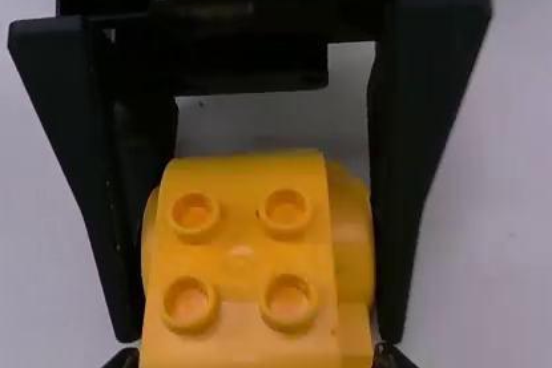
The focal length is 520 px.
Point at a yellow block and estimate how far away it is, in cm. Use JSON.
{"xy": [256, 360], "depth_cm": 8.4}
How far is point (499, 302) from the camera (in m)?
0.14
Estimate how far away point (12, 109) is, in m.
0.20
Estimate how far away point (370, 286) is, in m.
0.11
